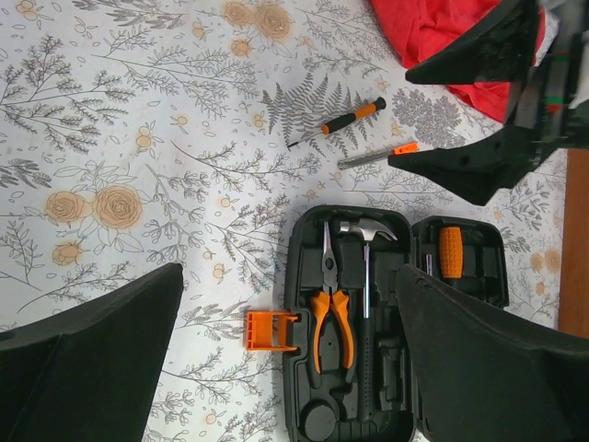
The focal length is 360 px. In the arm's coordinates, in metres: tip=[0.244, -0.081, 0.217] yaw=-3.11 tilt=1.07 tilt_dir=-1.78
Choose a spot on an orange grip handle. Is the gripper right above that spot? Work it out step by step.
Orange grip handle: pixel (451, 237)
Going straight down, the gripper lands at: (203, 274)
Offset right in the image: about 0.289 m
Offset up in the image: about 0.046 m
Image right, in the arm's axes = (cos(yaw), sin(yaw)) = (cos(-3.11), sin(-3.11)) = (-1.000, -0.032)
Image up, in the arm's axes = (-sin(yaw), cos(yaw)) = (0.032, -1.000)
Move = offset right * image right + offset up * image up = 0.289 * (-1.000, -0.032) + 0.046 * (0.032, -1.000) = (-0.288, -0.055) m
Goal = tip + move = (0.244, -0.081) + (-0.288, -0.055) = (-0.044, -0.136) m
Distance to move = sqrt((-0.288)^2 + (-0.055)^2) = 0.293 m
Lined up (within 0.02 m)? 0.293 >= 0.02, so no
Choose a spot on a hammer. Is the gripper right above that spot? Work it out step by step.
Hammer: pixel (366, 227)
Going straight down, the gripper lands at: (203, 274)
Offset right in the image: about 0.168 m
Offset up in the image: about 0.051 m
Image right, in the arm's axes = (cos(yaw), sin(yaw)) = (cos(-3.11), sin(-3.11)) = (-1.000, -0.032)
Image up, in the arm's axes = (-sin(yaw), cos(yaw)) = (0.032, -1.000)
Move = offset right * image right + offset up * image up = 0.168 * (-1.000, -0.032) + 0.051 * (0.032, -1.000) = (-0.166, -0.056) m
Goal = tip + move = (0.244, -0.081) + (-0.166, -0.056) = (0.078, -0.137) m
Distance to move = sqrt((-0.166)^2 + (-0.056)^2) = 0.175 m
Lined up (within 0.02 m)? 0.175 >= 0.02, so no
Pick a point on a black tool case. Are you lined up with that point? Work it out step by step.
Black tool case: pixel (319, 405)
Going straight down, the gripper lands at: (203, 274)
Offset right in the image: about 0.114 m
Offset up in the image: about -0.128 m
Image right, in the arm's axes = (cos(yaw), sin(yaw)) = (cos(-3.11), sin(-3.11)) = (-1.000, -0.032)
Image up, in the arm's axes = (-sin(yaw), cos(yaw)) = (0.032, -1.000)
Move = offset right * image right + offset up * image up = 0.114 * (-1.000, -0.032) + (-0.128) * (0.032, -1.000) = (-0.118, 0.124) m
Goal = tip + move = (0.244, -0.081) + (-0.118, 0.124) = (0.126, 0.043) m
Distance to move = sqrt((-0.118)^2 + 0.124^2) = 0.171 m
Lined up (within 0.02 m)? 0.171 >= 0.02, so no
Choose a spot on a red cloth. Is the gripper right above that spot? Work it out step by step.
Red cloth: pixel (420, 28)
Going straight down, the gripper lands at: (203, 274)
Offset right in the image: about 0.259 m
Offset up in the image: about 0.319 m
Image right, in the arm's axes = (cos(yaw), sin(yaw)) = (cos(-3.11), sin(-3.11)) = (-1.000, -0.032)
Image up, in the arm's axes = (-sin(yaw), cos(yaw)) = (0.032, -1.000)
Move = offset right * image right + offset up * image up = 0.259 * (-1.000, -0.032) + 0.319 * (0.032, -1.000) = (-0.249, -0.327) m
Goal = tip + move = (0.244, -0.081) + (-0.249, -0.327) = (-0.005, -0.408) m
Distance to move = sqrt((-0.249)^2 + (-0.327)^2) = 0.411 m
Lined up (within 0.02 m)? 0.411 >= 0.02, so no
